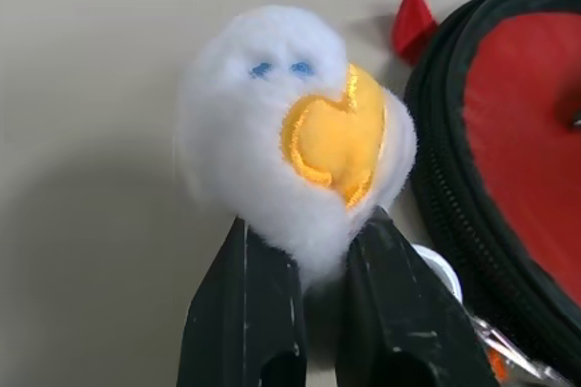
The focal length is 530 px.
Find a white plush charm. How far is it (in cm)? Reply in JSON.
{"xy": [294, 134], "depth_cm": 7.4}
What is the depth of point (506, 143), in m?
0.152
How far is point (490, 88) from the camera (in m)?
0.162
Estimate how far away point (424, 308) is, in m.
0.065
